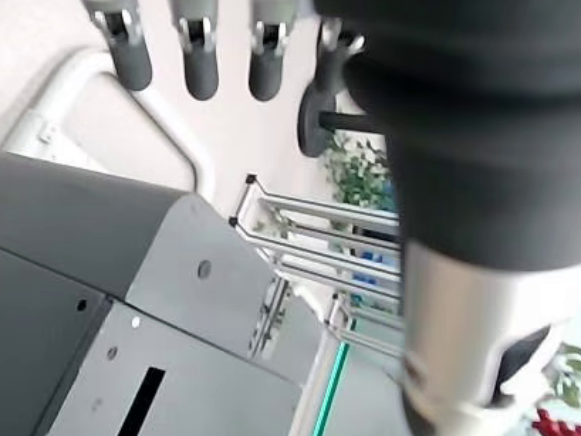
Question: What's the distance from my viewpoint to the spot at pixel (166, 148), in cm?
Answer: 101.6

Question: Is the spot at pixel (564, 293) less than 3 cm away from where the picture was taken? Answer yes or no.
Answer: no

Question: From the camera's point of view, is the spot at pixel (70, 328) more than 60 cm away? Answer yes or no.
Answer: no

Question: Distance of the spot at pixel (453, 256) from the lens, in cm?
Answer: 6.5

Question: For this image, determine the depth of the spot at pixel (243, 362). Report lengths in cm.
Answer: 66.0

